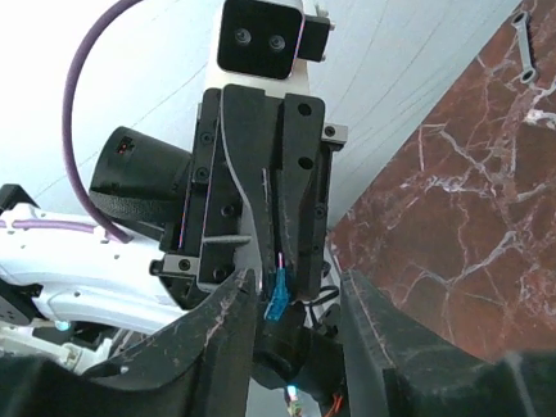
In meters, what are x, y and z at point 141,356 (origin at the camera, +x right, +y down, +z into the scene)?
(-0.022, 0.024, 0.082)

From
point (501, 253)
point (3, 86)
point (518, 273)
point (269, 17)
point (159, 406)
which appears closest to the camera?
point (159, 406)

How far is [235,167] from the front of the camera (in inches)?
8.69

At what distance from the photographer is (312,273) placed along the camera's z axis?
24.7 centimetres

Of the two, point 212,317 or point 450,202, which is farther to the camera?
point 450,202

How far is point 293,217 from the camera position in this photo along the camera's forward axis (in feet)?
0.663

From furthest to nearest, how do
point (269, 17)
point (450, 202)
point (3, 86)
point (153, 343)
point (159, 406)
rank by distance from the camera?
point (3, 86) → point (450, 202) → point (269, 17) → point (153, 343) → point (159, 406)

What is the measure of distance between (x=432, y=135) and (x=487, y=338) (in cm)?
32.5

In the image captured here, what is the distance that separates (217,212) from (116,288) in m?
0.205

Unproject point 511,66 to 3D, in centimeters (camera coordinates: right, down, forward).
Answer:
(27.9, -17.0, 58.9)

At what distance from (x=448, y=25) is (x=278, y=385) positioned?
499mm

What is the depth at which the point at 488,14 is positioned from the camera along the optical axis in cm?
64.8

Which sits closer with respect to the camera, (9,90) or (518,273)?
(518,273)

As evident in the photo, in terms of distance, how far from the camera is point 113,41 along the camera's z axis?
0.655 metres

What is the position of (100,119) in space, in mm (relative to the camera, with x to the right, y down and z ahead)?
(-246, -123, 713)

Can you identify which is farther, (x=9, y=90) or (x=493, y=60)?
(x=9, y=90)

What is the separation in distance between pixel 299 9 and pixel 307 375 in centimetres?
35.2

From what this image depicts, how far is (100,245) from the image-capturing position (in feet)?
1.292

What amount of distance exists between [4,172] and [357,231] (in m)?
0.517

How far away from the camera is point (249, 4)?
9.84 inches

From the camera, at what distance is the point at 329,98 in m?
0.701

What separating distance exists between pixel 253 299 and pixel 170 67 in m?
0.594

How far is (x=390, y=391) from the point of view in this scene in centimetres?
5.7
